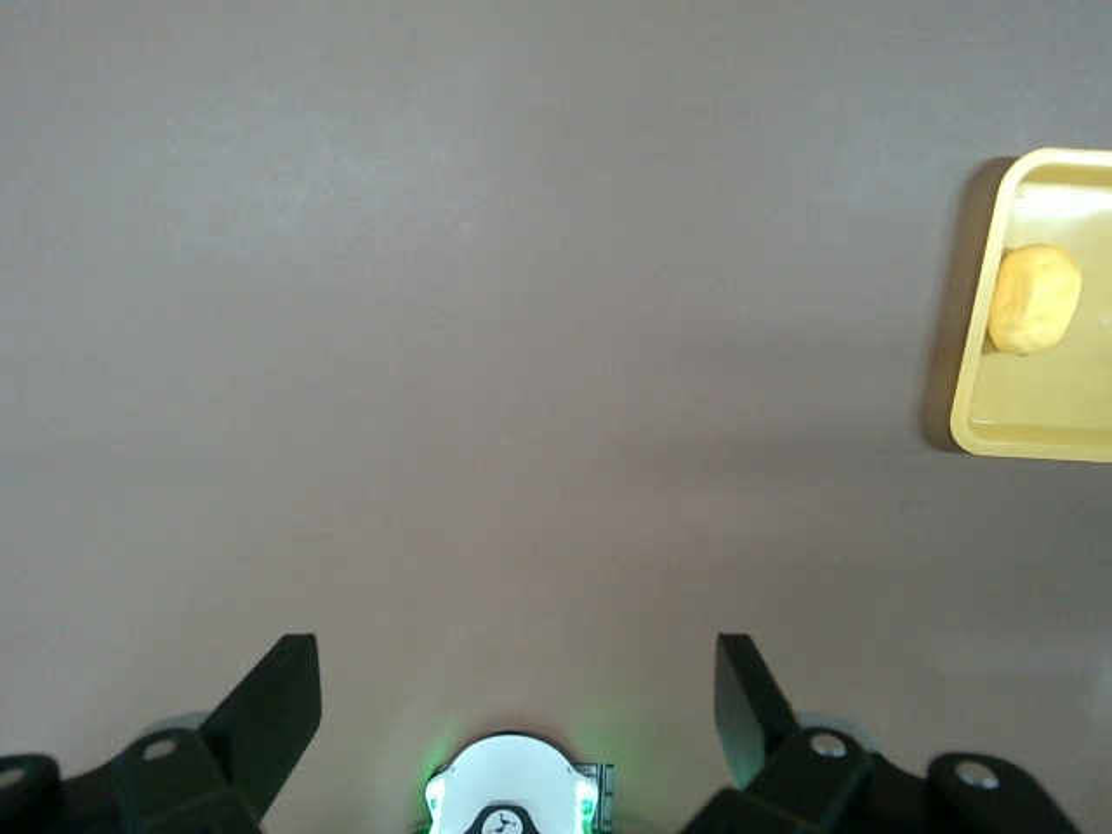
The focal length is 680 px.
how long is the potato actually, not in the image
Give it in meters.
That's around 0.094 m.
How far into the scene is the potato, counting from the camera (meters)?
0.565 m.
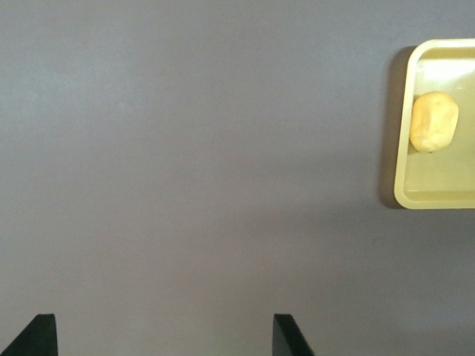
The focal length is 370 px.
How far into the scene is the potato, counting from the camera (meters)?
0.563 m.
